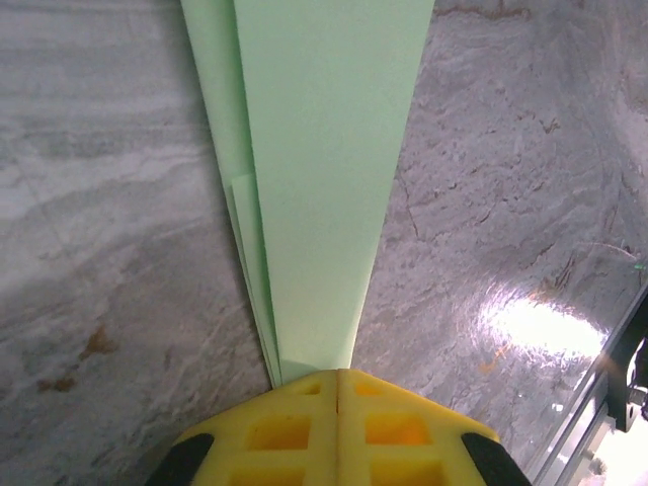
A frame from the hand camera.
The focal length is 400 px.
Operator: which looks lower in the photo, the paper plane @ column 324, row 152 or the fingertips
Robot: the fingertips
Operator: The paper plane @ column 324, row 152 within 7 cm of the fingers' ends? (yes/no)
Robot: yes
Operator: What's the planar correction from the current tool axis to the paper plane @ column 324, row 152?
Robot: 0.2 cm left and 5.5 cm up
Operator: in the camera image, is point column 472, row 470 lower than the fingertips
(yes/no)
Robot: yes
